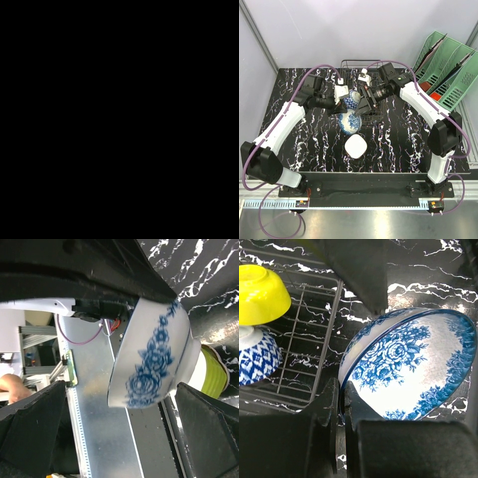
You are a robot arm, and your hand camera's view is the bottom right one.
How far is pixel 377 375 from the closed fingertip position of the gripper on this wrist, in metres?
0.039

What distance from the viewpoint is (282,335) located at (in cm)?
36.7

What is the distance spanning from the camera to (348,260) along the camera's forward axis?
0.137m

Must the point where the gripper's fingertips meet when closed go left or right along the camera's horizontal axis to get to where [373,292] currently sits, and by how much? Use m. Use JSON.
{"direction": "right", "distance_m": 0.024}

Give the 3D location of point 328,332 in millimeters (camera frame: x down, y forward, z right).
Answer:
(-49, 368, -57)

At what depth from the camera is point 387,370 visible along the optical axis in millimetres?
176

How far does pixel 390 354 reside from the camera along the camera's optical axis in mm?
171

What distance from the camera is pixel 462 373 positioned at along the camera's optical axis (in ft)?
0.595

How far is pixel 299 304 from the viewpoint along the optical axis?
0.350m

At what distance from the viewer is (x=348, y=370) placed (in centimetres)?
11.8

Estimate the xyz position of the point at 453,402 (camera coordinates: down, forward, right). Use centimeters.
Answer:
(7.9, 35.9, 17.2)

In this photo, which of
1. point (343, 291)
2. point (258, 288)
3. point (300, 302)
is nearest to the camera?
point (258, 288)

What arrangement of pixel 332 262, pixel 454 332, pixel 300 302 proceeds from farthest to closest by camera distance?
pixel 300 302
pixel 454 332
pixel 332 262

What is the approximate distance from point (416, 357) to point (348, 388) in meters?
0.086

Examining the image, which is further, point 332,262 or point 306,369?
point 306,369

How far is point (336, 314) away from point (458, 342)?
9.95 inches

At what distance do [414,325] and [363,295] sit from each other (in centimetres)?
4.7

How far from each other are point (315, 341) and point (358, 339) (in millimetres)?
229

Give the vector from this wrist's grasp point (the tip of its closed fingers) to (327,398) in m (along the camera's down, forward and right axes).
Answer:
(0.000, -0.046, -0.005)

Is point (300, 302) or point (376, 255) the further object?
point (300, 302)

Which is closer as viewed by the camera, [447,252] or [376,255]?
[376,255]

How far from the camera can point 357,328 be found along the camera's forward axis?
0.374 meters

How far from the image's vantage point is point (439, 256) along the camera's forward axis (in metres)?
0.402

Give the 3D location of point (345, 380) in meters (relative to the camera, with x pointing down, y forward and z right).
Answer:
(0.013, 0.119, -0.008)

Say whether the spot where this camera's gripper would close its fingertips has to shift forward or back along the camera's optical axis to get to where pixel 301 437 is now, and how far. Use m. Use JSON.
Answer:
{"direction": "back", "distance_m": 0.107}

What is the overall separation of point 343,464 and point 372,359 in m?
0.256

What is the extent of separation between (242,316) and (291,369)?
128 mm
